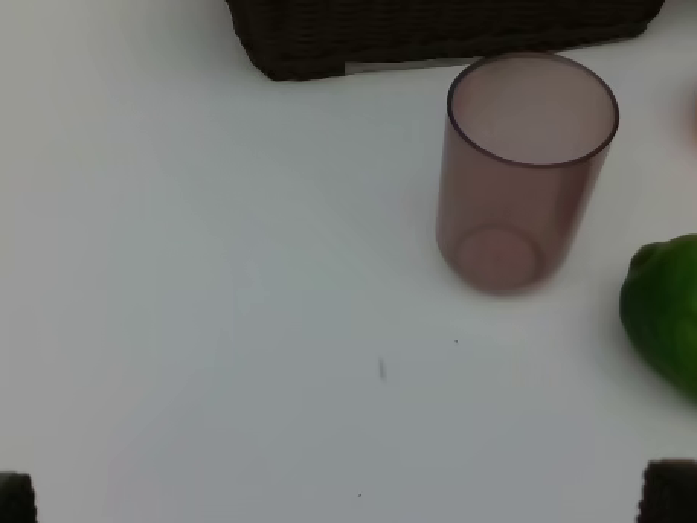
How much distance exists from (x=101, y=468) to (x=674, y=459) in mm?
237

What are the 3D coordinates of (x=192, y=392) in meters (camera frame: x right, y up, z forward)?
(-0.068, -0.057, 0.401)

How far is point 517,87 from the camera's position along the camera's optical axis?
39.0 cm

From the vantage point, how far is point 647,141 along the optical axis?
49.4 centimetres

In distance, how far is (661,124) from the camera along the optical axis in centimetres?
50.2

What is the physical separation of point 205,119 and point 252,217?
0.072 metres

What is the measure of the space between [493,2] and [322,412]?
0.768 ft

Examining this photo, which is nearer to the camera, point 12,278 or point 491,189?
point 491,189

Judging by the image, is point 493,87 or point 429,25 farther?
point 429,25

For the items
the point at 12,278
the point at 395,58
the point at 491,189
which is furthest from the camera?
the point at 395,58

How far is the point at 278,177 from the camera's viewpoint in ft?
1.555

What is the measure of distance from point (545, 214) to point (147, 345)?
18.3cm

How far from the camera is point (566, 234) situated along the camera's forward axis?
397 mm

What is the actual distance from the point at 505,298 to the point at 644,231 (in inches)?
3.20

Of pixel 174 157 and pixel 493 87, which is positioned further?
pixel 174 157

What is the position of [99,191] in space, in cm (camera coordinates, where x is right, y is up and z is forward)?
(-12.6, 3.6, 46.5)

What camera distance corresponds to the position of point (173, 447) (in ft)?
1.268

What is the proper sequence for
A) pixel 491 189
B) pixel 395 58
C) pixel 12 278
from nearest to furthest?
pixel 491 189 → pixel 12 278 → pixel 395 58

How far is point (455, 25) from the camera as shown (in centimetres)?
49.6

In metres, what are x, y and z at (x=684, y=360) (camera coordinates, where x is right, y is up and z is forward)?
(0.131, -0.039, 0.370)

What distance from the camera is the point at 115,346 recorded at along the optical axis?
41.4 cm

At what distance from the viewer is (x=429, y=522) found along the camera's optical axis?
1.215 ft

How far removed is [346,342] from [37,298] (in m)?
0.146
